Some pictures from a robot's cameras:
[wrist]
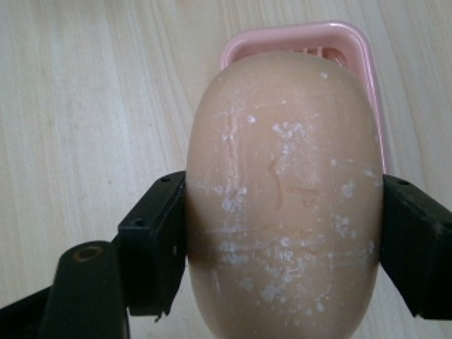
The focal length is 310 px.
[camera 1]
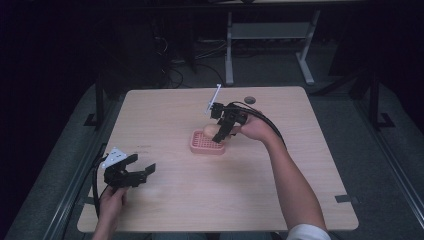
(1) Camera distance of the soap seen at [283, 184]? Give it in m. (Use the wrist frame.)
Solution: 0.071 metres
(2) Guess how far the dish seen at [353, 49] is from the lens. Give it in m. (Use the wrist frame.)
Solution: 0.166 metres
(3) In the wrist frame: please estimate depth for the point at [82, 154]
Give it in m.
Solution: 0.210 metres
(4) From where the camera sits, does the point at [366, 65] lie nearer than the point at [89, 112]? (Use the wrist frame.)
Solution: yes
